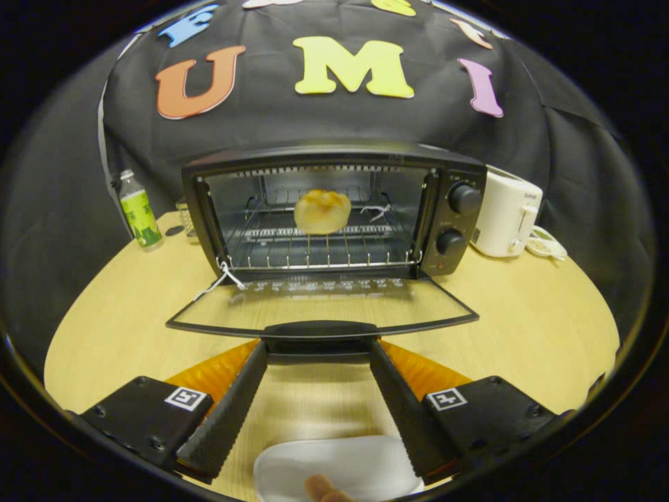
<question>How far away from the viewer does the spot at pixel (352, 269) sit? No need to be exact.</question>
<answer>About 28 cm.</answer>
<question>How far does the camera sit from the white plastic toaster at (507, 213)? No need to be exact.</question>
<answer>About 29 cm.</answer>
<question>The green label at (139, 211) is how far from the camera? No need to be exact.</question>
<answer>About 33 cm.</answer>
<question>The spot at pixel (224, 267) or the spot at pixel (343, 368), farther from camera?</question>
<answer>The spot at pixel (224, 267).</answer>
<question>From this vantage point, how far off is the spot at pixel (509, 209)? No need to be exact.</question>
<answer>About 29 cm.</answer>
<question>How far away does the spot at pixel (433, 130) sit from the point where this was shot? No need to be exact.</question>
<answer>About 53 cm.</answer>
